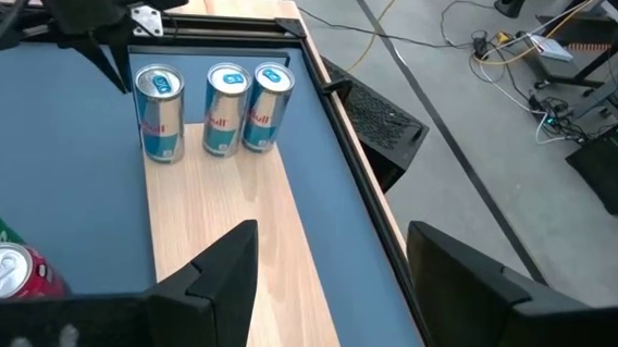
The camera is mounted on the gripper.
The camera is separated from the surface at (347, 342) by 47.3 centimetres.
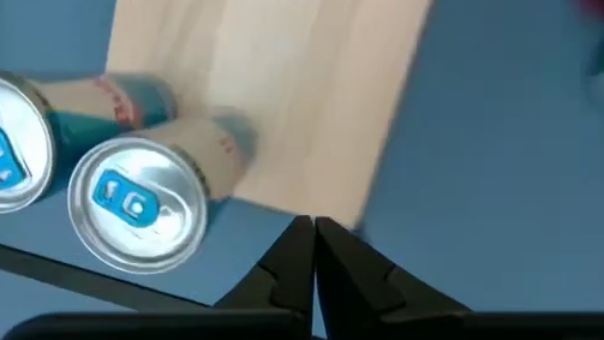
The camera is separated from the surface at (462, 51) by 30.2 centimetres.
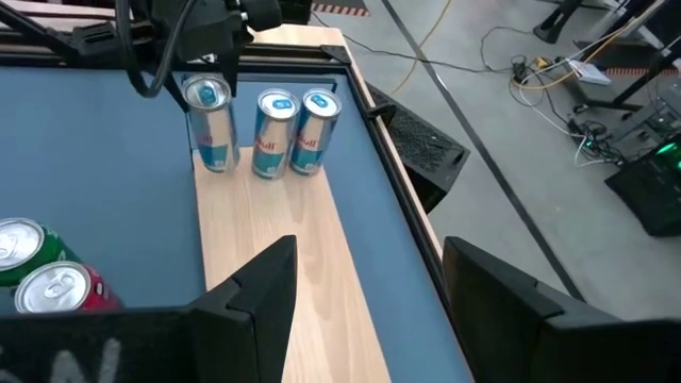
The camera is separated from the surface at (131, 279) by 44.2 centimetres.
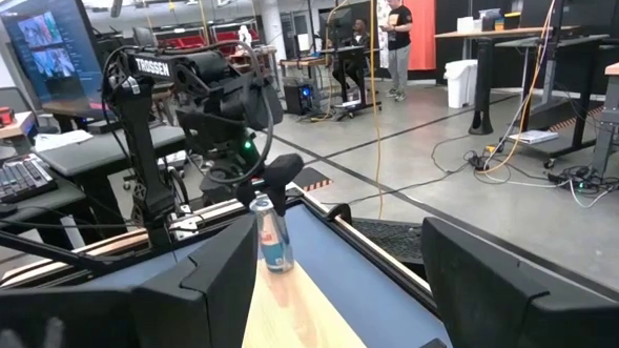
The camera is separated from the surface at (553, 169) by 276.5 centimetres.
